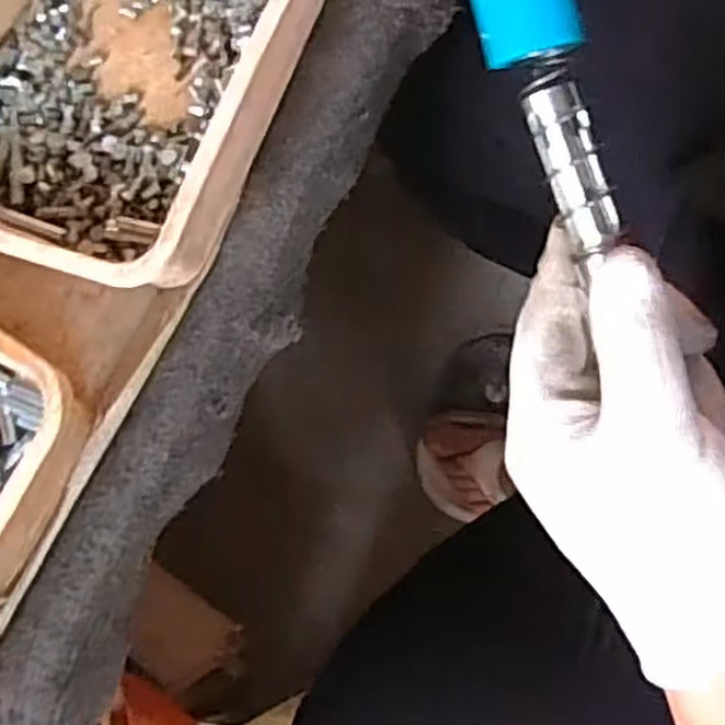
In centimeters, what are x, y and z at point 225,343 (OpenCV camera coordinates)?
(-5.2, -0.9, 33.7)

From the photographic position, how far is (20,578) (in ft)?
1.054

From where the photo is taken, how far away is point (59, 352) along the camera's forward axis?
1.125 feet

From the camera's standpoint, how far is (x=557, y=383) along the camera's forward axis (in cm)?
26.3

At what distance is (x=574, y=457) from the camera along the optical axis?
25.5 cm

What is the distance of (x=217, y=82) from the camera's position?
1.111 ft

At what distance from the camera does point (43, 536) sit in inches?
12.75

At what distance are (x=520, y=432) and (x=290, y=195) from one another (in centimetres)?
13.8

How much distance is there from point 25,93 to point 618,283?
25.8 centimetres

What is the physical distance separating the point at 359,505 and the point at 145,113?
2.071 feet

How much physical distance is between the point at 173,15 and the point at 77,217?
0.095 m

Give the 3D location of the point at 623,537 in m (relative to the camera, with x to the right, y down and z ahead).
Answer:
(0.077, 0.050, 0.252)

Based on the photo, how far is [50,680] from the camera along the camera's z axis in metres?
0.326

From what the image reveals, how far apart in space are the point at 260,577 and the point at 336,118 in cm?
64.4

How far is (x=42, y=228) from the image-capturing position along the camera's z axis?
34.1cm

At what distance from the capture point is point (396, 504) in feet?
3.064

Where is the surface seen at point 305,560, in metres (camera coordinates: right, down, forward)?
(-0.055, 0.197, 0.914)
